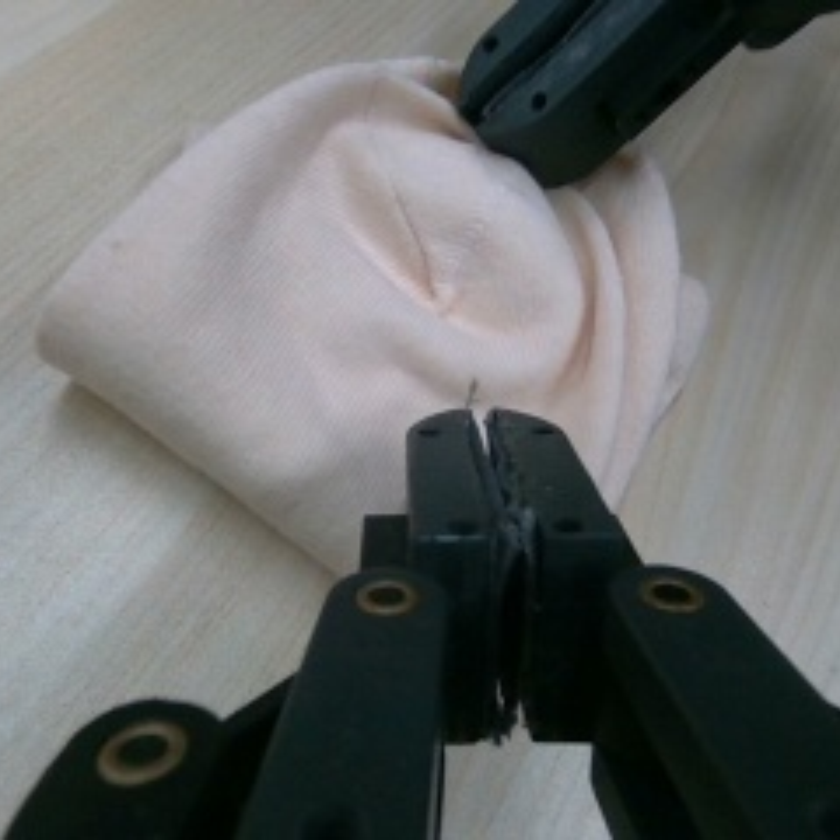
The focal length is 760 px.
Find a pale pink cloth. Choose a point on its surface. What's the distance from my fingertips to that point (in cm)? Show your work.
Where the fingertips would meet: pixel (485, 470), depth ≈ 11.4 cm
Pale pink cloth: pixel (344, 271), depth ≈ 11.7 cm
Forward = object depth − fingertip depth = 11.7 − 11.4 = 0.3 cm
Right of the fingertips ≈ -2.1 cm
Down from the fingertips ≈ -3.0 cm
Distance = √(forward² + right² + down²) = √(0.3² + (-2.1)² + (-3.0)²) = 3.7 cm
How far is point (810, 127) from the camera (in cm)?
20.4
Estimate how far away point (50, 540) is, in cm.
10.9
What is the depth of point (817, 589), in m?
0.140
